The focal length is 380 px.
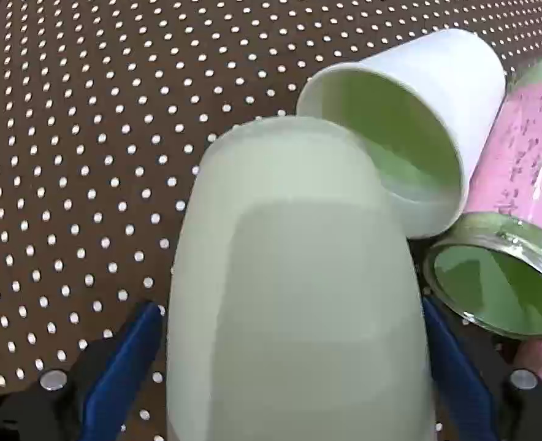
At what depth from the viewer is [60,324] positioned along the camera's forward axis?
4.81 inches

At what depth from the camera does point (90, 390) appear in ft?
0.236

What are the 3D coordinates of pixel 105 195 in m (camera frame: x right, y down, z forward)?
(-0.065, -0.009, 0.138)

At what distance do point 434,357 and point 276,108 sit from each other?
4.57 inches

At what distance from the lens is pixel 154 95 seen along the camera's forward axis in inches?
6.02

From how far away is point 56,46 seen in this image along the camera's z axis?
15.5 centimetres

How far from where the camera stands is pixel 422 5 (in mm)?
194

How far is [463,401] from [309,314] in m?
0.044

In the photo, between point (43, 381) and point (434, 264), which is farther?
point (434, 264)

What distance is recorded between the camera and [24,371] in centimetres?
11.4

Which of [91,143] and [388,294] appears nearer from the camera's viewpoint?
[388,294]

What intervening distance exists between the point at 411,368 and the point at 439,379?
0.040ft

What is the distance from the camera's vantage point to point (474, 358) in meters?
0.078

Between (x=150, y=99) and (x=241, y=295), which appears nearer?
(x=241, y=295)

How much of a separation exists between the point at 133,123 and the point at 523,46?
10.00 inches

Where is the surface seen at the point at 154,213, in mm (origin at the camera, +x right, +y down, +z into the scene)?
(-44, -2, 140)

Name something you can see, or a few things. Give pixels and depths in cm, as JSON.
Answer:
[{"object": "pale green cup", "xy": [295, 314], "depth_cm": 8.2}]

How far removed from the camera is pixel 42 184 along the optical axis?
13.6 centimetres
